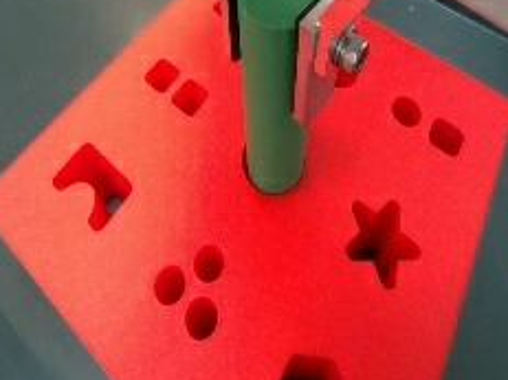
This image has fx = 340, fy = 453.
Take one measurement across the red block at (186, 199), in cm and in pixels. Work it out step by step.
Physical size ≈ 24.6 cm
Edges: (23, 153), (467, 279)
Size in the image = √((467 - 23)² + (279 - 153)²) = 462 px
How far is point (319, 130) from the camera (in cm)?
20.5
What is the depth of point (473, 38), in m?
0.313
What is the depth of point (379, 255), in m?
0.201
